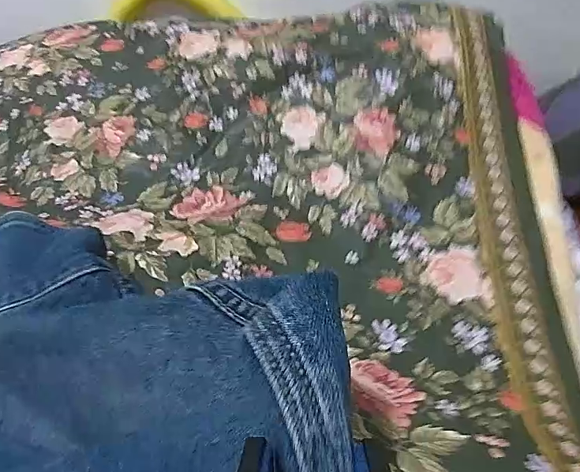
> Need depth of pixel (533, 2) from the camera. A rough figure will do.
1.08 m.
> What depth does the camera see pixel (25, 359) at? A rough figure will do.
0.21 m.
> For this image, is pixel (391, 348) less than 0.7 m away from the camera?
Yes.
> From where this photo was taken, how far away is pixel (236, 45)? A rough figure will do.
0.49 m.
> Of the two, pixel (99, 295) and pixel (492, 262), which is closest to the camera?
Pixel (99, 295).
